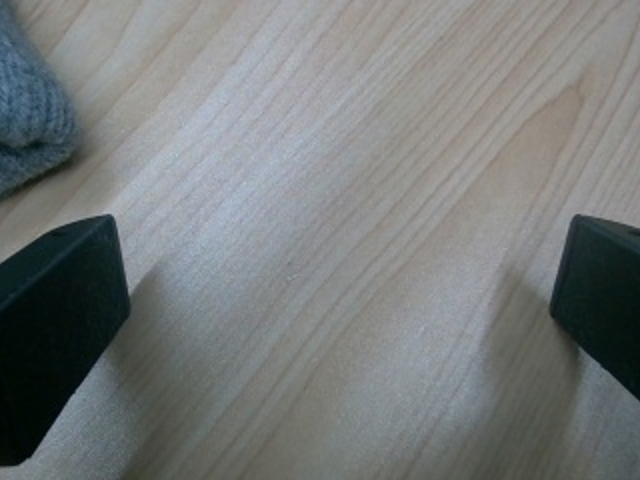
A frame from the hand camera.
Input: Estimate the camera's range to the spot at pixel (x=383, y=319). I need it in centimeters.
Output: Somewhere near 9 cm.
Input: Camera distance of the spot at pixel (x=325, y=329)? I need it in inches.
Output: The depth is 4 in.
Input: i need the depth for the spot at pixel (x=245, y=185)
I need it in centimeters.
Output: It's about 11 cm away.
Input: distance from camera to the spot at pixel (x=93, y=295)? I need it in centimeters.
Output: Around 7 cm.
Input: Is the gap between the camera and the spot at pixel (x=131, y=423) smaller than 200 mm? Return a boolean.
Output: True
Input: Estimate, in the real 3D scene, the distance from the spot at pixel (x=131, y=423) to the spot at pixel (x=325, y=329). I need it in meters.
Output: They're about 0.04 m apart.
